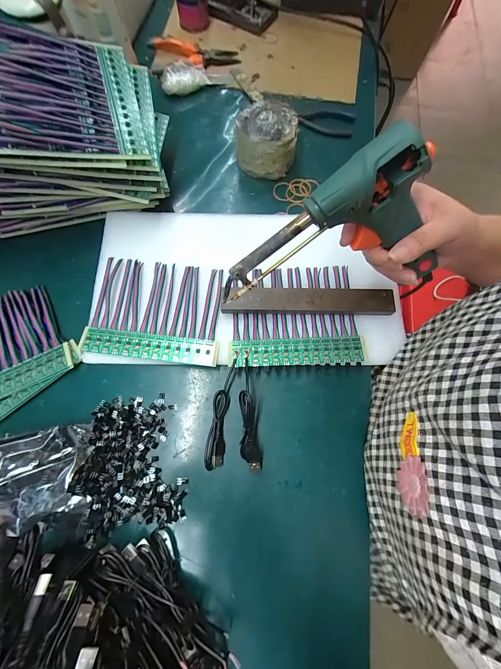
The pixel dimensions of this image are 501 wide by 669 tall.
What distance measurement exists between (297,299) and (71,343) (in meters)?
0.282

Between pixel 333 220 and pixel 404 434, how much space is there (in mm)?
186

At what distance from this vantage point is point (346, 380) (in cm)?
33.9

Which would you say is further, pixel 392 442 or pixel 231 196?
pixel 231 196

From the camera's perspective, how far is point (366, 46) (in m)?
0.585

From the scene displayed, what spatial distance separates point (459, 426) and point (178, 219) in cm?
38.6

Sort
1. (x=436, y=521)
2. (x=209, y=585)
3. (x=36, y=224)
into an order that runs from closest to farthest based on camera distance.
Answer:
1. (x=436, y=521)
2. (x=209, y=585)
3. (x=36, y=224)

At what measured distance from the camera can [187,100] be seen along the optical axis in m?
0.464

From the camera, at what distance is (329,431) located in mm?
320

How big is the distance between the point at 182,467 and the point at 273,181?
1.350ft

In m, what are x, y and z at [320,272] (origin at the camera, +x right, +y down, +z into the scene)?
(0.094, -0.083, 0.372)

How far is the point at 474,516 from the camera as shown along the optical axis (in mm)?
162

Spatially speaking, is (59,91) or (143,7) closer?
(59,91)

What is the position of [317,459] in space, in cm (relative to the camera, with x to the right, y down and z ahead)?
(7.5, 13.9, 31.1)

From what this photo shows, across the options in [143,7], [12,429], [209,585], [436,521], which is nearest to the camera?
[436,521]

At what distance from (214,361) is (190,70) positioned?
0.470 metres

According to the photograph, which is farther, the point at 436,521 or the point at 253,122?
the point at 253,122

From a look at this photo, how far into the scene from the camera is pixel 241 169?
1.399ft

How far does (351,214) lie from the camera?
8.83 inches

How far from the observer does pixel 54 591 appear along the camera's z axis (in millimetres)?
218

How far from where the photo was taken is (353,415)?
32.9 cm

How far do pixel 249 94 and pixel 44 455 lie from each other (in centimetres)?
59.2

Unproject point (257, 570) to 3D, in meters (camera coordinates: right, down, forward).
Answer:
(0.007, 0.239, 0.283)
